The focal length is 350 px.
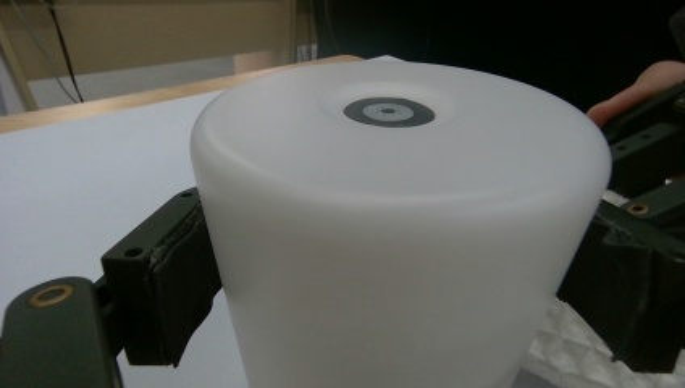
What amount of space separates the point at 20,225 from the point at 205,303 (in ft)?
0.69

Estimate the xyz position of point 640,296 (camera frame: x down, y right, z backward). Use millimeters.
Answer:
(20, 57, -66)

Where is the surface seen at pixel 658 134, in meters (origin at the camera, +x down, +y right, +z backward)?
(-0.022, 0.119, -0.131)

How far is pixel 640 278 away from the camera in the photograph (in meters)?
0.07

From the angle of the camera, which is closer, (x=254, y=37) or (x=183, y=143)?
(x=183, y=143)

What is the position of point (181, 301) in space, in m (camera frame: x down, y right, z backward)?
(0.023, -0.034, -0.074)

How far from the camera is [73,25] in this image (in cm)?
121.1

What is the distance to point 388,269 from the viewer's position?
50mm

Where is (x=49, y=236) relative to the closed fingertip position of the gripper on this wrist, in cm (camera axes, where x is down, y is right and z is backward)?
(2.4, -18.6, -9.7)

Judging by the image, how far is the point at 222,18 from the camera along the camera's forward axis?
5.045ft

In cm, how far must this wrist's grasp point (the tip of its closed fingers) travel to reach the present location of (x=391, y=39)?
119.2

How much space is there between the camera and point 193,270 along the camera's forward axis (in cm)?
7.7

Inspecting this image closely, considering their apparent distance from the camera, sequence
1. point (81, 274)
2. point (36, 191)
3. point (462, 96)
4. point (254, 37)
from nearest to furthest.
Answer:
point (462, 96) → point (81, 274) → point (36, 191) → point (254, 37)

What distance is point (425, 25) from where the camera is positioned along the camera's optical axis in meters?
1.04

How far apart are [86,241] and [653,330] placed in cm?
25.7

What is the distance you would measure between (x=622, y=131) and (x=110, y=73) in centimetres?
164.2

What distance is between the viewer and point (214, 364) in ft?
0.52

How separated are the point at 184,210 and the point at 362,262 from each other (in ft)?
0.17

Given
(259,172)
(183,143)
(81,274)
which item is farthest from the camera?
(183,143)

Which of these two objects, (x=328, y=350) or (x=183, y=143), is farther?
(x=183, y=143)

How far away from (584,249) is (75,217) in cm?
26.9

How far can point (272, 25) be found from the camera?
170.6cm

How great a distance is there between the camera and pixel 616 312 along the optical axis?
7.1 centimetres

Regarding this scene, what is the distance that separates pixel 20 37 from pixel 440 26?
1.34 meters

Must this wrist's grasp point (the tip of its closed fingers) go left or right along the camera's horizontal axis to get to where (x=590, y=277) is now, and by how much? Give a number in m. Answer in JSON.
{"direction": "right", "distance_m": 0.043}

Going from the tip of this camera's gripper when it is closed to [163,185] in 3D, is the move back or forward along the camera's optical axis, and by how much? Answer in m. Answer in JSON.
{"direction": "forward", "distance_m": 0.148}

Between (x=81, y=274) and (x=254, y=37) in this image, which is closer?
(x=81, y=274)
